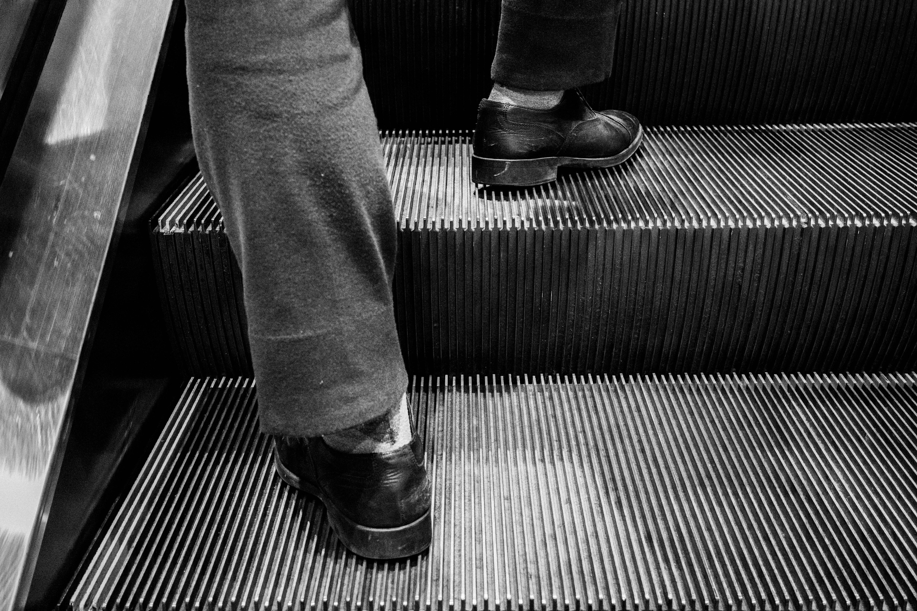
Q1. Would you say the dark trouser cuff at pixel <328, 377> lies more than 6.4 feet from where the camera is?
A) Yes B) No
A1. B

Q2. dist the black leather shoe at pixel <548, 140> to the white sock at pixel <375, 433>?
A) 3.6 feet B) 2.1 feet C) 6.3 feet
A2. B

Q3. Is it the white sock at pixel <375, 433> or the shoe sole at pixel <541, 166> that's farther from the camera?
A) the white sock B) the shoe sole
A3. B

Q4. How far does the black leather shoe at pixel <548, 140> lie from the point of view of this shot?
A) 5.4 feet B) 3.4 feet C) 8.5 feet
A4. A

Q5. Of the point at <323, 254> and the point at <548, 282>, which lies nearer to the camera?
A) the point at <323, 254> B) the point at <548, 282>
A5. A

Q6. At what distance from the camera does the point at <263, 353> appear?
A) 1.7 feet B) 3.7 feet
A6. B

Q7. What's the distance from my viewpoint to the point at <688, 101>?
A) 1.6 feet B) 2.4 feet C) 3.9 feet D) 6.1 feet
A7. D

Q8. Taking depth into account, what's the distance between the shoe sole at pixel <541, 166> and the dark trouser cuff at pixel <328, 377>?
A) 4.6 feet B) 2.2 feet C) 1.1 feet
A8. B

